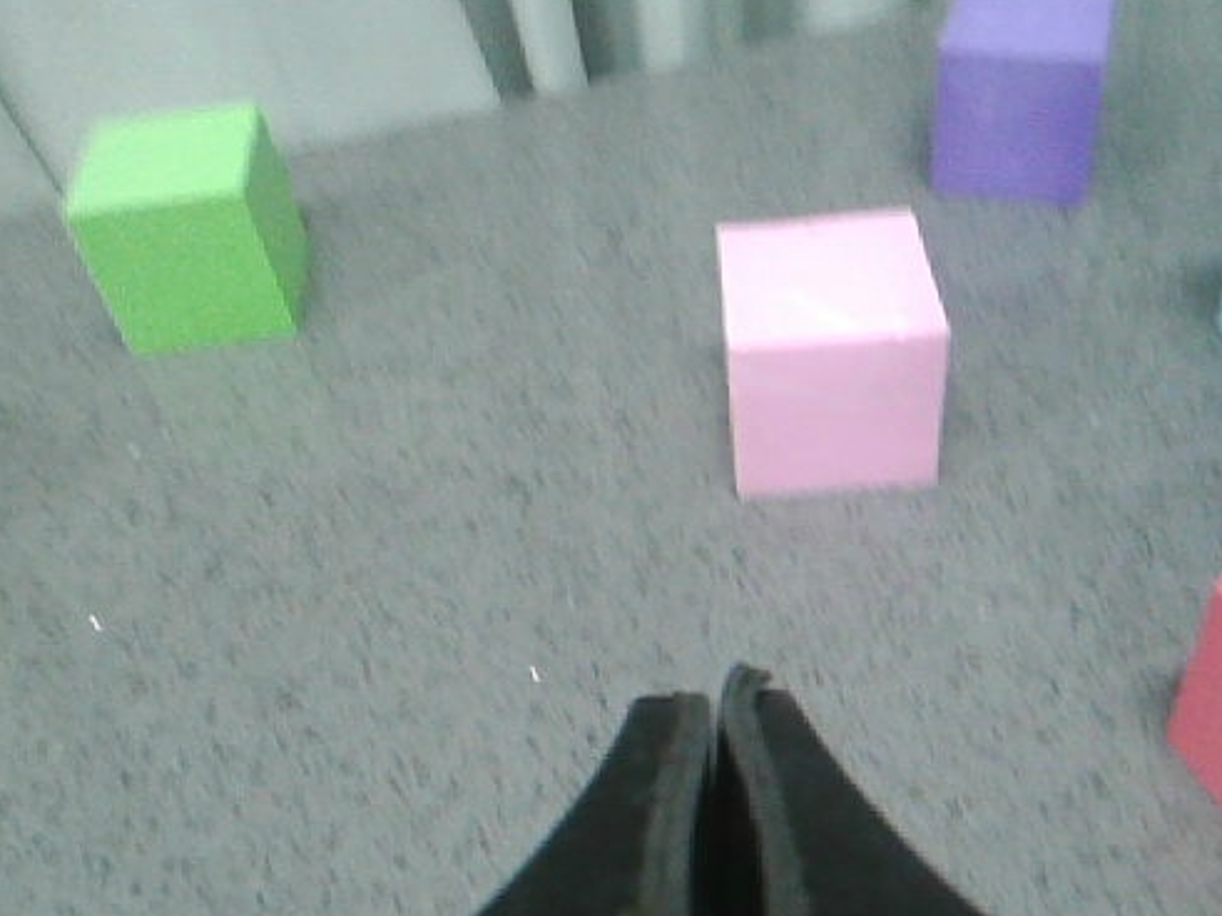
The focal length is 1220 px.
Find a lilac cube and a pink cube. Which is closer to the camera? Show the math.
Lilac cube: at (1021, 48), depth ~ 44.7 cm
Pink cube: at (834, 307), depth ~ 34.7 cm
Depths: 34.7 < 44.7
Closer: pink cube
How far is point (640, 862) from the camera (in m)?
0.086
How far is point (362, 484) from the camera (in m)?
0.396
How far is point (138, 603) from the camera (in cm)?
36.5
